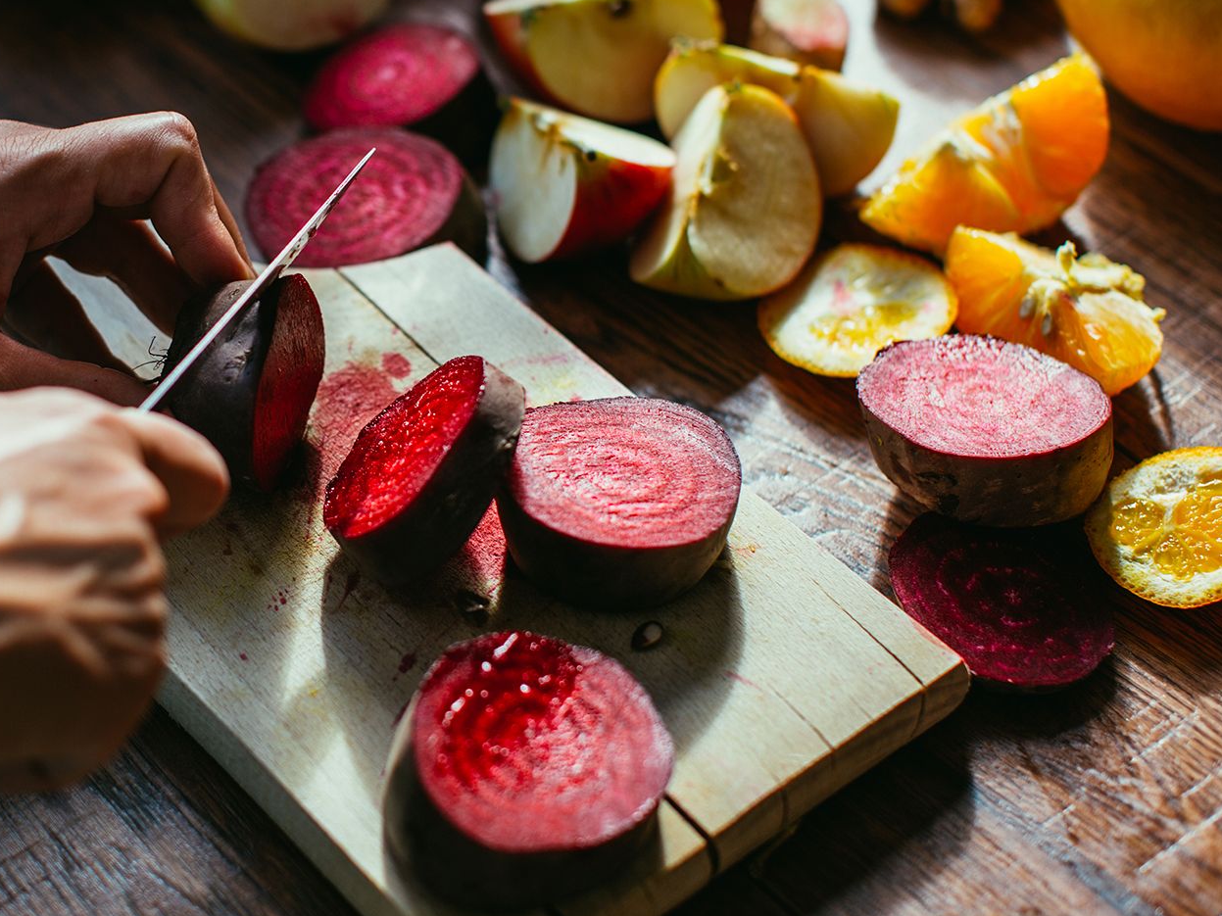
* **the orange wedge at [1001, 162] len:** 7.8cm
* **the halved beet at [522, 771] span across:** 6.9cm
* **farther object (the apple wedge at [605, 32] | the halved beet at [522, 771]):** the apple wedge
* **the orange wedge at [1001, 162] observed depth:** 64.7cm
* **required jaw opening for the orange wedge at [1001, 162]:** 4.1cm
